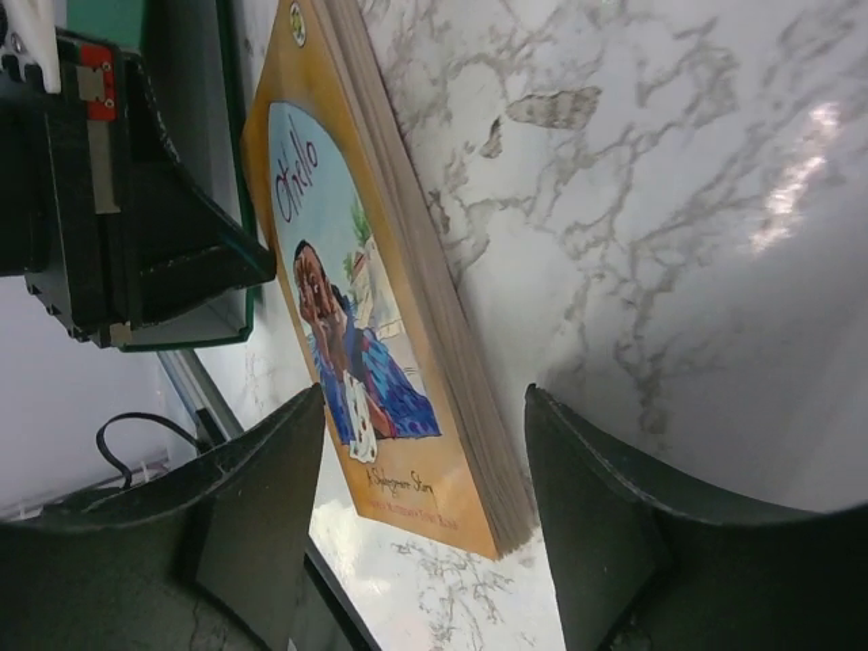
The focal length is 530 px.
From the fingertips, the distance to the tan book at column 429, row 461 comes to 3.8 cm.
